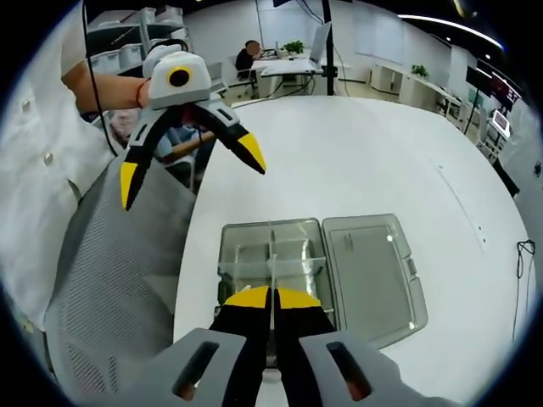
<question>which of the spot at (169, 202) and the open plastic box @ (231, 255) does the camera see from farther away</question>
<answer>The spot at (169, 202)</answer>
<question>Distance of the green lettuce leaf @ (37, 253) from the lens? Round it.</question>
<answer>Green lettuce leaf not visible</answer>
<question>Distance, the spot at (278, 186) to the spot at (211, 269)? Roughly is fine.</question>
<answer>Roughly 174 mm</answer>
<question>What depth does the camera see the spot at (197, 209) at? Roughly is fine.</question>
<answer>Roughly 296 mm</answer>
